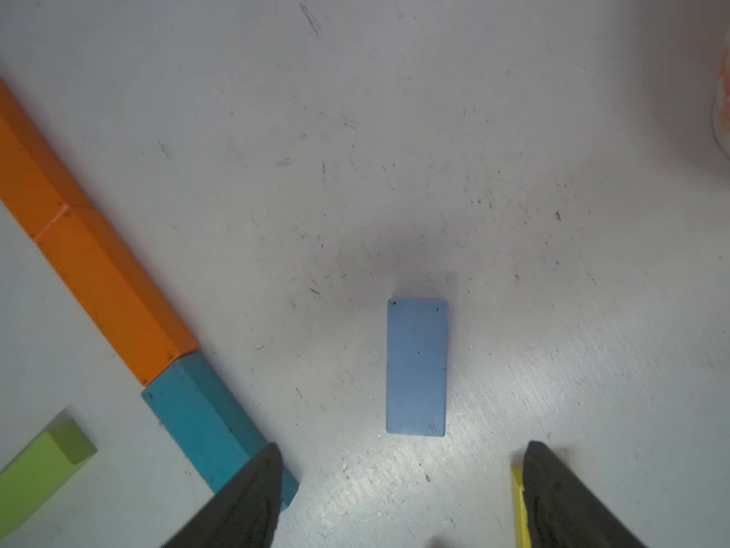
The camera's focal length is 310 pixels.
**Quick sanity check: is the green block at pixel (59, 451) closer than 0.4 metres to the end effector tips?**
yes

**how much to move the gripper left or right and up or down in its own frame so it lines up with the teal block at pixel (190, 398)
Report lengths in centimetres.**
The alignment correction needed for the teal block at pixel (190, 398) in the gripper's frame is 10 centimetres to the left and 3 centimetres down.

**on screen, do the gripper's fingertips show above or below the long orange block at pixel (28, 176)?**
In the photo, the gripper's fingertips are below the long orange block at pixel (28, 176).

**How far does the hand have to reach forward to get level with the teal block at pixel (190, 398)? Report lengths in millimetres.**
I'd say 53 millimetres.

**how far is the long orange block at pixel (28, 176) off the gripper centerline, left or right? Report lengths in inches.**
Around 7 inches to the left.

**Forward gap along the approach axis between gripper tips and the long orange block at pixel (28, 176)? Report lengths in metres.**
0.10 metres or so.

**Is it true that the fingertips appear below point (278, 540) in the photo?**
No.

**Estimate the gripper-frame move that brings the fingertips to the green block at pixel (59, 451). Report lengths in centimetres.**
Shift 18 centimetres to the left, 7 centimetres down and 5 centimetres forward.

